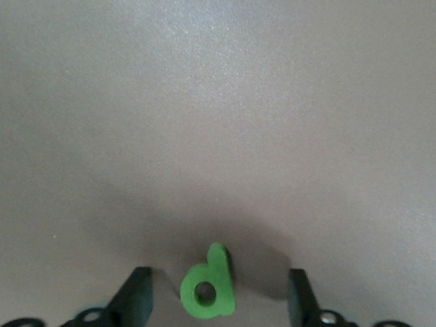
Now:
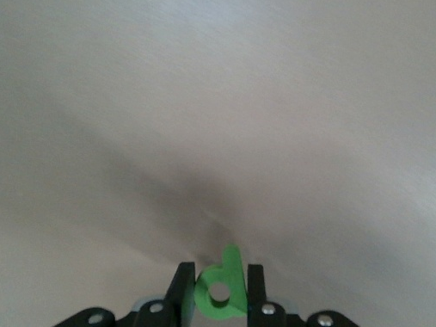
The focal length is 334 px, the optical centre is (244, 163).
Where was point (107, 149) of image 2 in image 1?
[152, 187]
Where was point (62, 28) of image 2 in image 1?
[114, 60]
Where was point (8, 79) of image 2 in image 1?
[52, 111]
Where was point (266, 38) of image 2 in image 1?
[328, 73]
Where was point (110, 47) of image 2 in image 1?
[164, 80]
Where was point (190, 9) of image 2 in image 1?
[250, 43]
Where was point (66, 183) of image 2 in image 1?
[105, 224]
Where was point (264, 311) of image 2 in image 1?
on the gripper
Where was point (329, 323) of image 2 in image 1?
on the gripper
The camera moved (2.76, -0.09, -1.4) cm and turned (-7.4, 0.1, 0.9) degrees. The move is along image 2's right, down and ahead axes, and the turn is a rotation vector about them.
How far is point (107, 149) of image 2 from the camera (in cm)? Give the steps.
Match in image 1: (152, 187)
Lens distortion: small
Corrected for the turn = (152, 187) rotated by (7.4, -0.1, -0.9) degrees = (152, 145)
Parallax in x = 152 - 107 = 45 px
Pixels from centre = 152 - 244 = -92 px
Depth = (focal length * move right - pixels from centre * move ahead) / parallax = (334 * 2.76 - (-92) * (-1.4)) / 45 = (921.84 - 128.8) / 45 = 793.04 / 45 = 17.6 cm
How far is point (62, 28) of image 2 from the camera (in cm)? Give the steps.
Match in image 1: (114, 60)
Lens distortion: small
Corrected for the turn = (114, 60) rotated by (7.4, -0.1, -0.9) degrees = (105, 13)
Parallax in x = 105 - 62 = 43 px
Pixels from centre = 105 - 244 = -139 px
Depth = (focal length * move right - pixels from centre * move ahead) / parallax = (334 * 2.76 - (-139) * (-1.4)) / 43 = (921.84 - 194.6) / 43 = 727.24 / 43 = 16.9 cm
